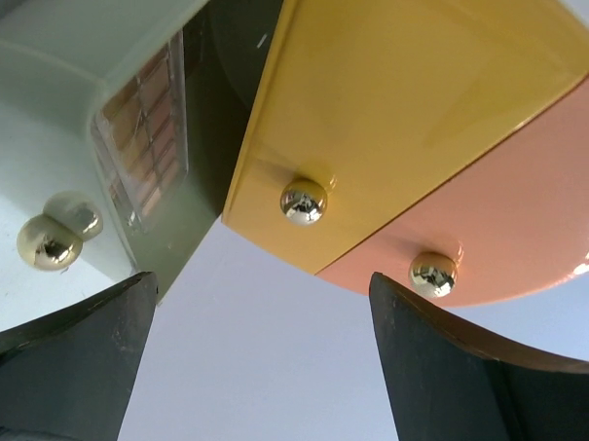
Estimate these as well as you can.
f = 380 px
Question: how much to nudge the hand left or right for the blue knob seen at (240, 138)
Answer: I can't spot any blue knob.

Question: After a 100mm push forward along its pointing axis, is the end effector still shy of the round gold knob seen at (304, 202)? Answer yes or no.
Answer: no

